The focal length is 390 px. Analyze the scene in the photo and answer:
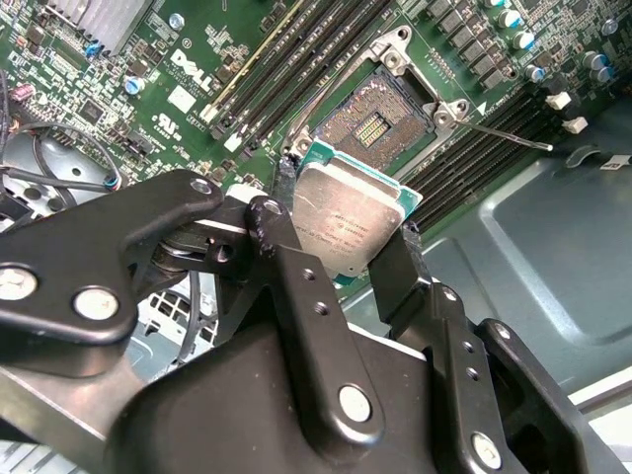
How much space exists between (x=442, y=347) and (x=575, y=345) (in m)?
0.110

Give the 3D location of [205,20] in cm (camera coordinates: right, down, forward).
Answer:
(-5.9, -11.7, 21.1)

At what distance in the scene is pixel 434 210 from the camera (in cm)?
27.1

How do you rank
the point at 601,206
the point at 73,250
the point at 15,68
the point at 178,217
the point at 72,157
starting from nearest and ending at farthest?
the point at 73,250 < the point at 178,217 < the point at 601,206 < the point at 15,68 < the point at 72,157

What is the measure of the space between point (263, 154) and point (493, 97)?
0.473 ft

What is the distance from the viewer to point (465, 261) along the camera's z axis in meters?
0.247

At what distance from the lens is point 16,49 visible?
22.0cm

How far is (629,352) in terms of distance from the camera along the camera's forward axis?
0.510ft

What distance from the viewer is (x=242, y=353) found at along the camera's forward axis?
70 millimetres

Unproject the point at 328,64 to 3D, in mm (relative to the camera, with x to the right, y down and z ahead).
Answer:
(8, -97, 221)

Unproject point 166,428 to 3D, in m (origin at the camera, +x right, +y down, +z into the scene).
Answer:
(-0.020, 0.027, 0.053)

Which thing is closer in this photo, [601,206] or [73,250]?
[73,250]

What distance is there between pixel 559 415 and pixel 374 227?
0.079m

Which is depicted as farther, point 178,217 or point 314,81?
point 314,81

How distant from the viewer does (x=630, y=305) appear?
0.165 meters

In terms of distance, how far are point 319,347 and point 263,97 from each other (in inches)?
7.53

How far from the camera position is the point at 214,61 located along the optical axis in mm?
222

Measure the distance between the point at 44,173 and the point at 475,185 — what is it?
28.2 cm

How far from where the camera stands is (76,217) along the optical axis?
76 millimetres

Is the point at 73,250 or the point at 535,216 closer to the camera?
the point at 73,250

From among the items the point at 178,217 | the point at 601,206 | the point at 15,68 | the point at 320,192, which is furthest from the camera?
the point at 15,68

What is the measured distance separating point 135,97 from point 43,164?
0.079 m

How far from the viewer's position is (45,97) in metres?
0.233
